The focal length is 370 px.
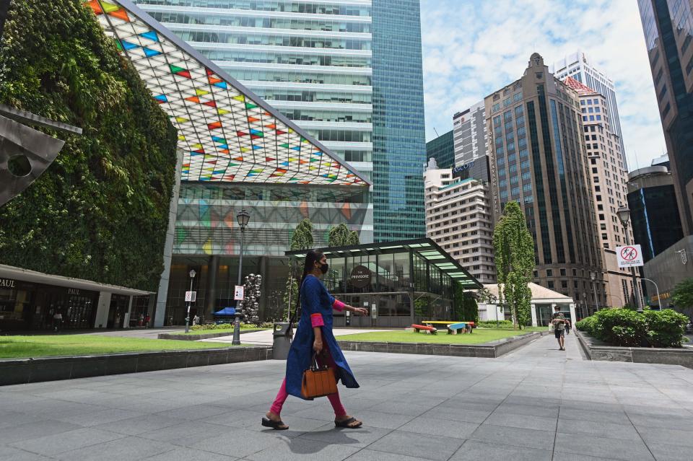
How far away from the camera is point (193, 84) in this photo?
3156 centimetres

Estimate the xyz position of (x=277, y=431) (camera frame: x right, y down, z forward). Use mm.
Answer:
(-697, 2037, 3781)

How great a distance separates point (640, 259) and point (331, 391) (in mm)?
13163

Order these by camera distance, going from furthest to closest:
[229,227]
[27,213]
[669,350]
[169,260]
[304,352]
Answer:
[229,227]
[169,260]
[27,213]
[669,350]
[304,352]

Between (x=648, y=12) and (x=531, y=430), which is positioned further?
(x=648, y=12)

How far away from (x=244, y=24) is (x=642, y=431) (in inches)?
2980

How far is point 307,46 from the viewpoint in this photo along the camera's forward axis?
2549 inches

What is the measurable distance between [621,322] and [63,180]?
2664 cm

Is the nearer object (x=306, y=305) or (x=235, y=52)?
(x=306, y=305)

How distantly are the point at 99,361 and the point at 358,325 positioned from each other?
94.9 ft

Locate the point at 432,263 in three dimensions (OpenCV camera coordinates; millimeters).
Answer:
(9576, 3686, 41500)

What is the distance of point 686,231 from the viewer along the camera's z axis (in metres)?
54.0

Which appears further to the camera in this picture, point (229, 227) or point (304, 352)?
point (229, 227)

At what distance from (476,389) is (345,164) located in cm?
3903

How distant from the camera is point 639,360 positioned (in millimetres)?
11711

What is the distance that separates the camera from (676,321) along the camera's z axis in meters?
11.8

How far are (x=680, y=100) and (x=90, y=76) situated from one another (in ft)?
232

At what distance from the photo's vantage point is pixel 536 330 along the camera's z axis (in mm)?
43219

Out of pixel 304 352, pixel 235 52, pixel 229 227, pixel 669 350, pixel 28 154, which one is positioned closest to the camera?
pixel 304 352

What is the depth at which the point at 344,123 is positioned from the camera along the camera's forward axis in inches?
2345

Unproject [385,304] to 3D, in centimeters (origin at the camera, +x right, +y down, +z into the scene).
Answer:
(355, 678, 3441)

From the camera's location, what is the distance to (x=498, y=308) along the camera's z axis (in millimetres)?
74188

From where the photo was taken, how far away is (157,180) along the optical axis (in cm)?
3173
